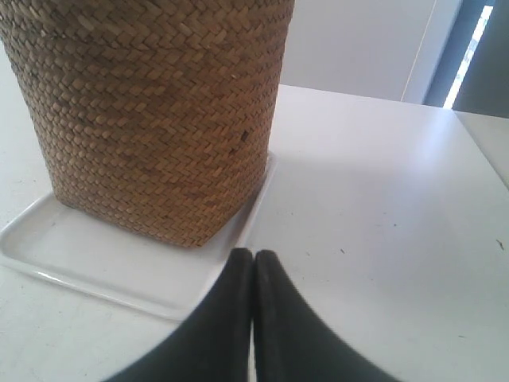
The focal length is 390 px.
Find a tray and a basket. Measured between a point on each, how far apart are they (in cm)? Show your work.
Tray: pixel (53, 243), depth ~ 33.7 cm
Basket: pixel (149, 95), depth ~ 25.1 cm
Difference across the image ~ 15.1 cm
Depth difference = 33.7 - 25.1 = 8.6 cm
Distance = sqrt(difference across the image**2 + depth difference**2) = sqrt(15.1**2 + 8.6**2) = 17.4 cm
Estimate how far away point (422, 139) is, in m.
0.556
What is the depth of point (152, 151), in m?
0.277
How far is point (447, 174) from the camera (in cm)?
47.9
